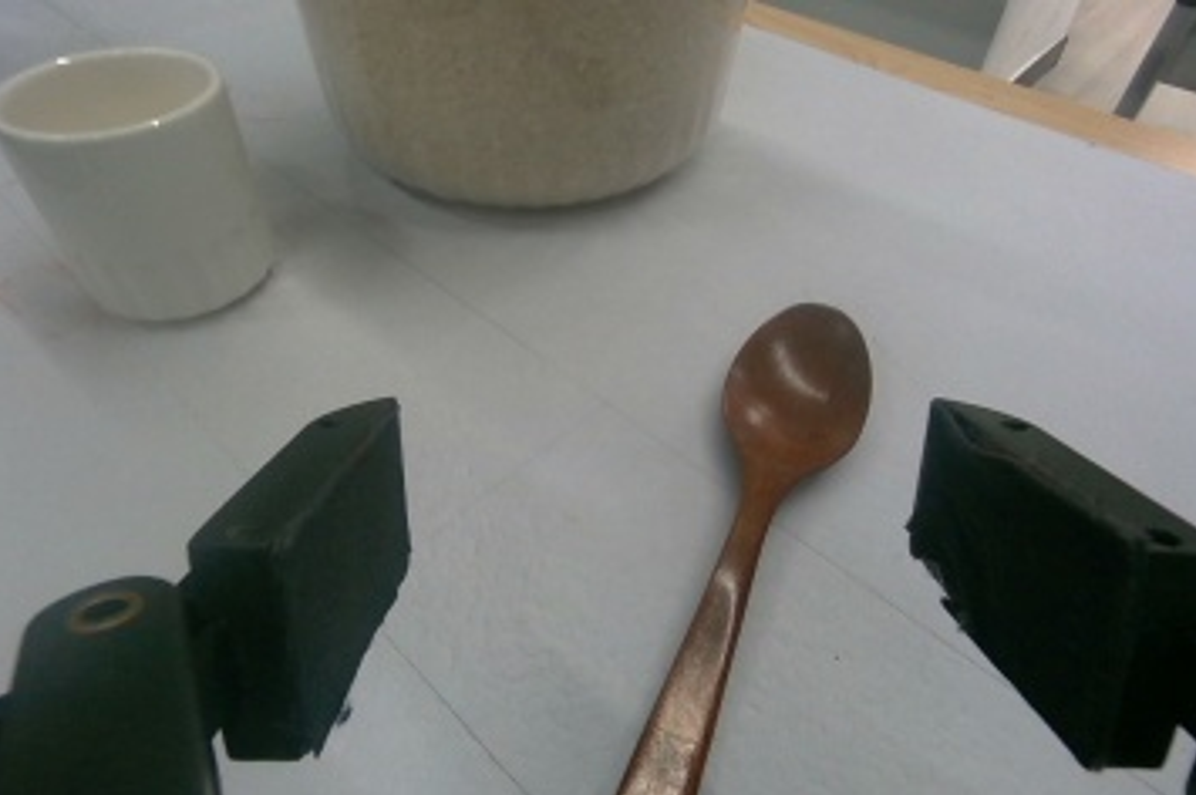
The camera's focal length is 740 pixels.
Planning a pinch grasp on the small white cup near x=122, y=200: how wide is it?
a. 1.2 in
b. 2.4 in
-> b. 2.4 in
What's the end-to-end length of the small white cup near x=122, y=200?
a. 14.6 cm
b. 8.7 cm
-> b. 8.7 cm
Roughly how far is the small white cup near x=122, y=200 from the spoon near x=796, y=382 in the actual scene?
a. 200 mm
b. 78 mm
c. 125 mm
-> a. 200 mm
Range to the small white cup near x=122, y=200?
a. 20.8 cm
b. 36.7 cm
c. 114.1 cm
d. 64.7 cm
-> a. 20.8 cm
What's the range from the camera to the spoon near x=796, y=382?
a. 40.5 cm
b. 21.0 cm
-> b. 21.0 cm
